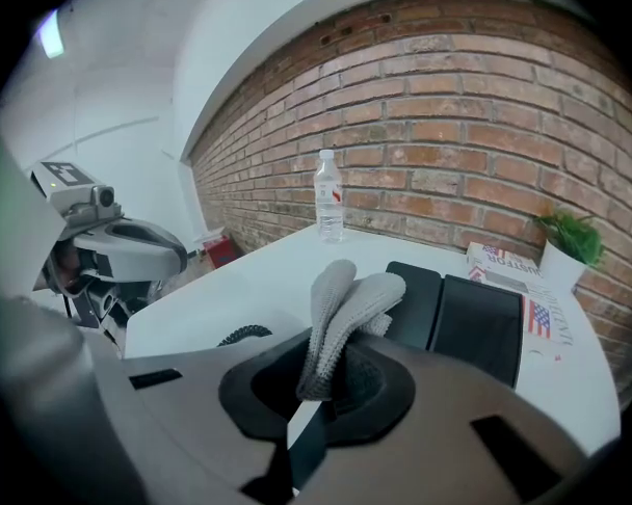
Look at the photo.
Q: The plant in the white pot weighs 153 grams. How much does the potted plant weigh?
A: The potted plant weighs 153 grams.
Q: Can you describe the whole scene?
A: A white table stands against a red brick wall, with a clear bottle, a dark folding object, a printed item with a US flag on it and a green plant in a white pot. Part of the gripper fills the bottom of the view, with pale knitted fabric at its centre. Another piece of robotic equipment is on the left in front of a white wall.
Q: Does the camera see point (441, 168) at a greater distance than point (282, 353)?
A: yes
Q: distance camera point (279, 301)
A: It's about 0.244 metres away.
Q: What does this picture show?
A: It shows a gripper's view of a white table holding a clear bottle, a dark case-like object, a printed box or book and a potted plant, with pale knitted fabric at the gripper.
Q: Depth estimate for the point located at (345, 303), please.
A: 0.102 metres from the camera.
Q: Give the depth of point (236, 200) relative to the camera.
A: Roughly 1.005 metres.
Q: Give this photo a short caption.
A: Gripper above a white table by a brick wall
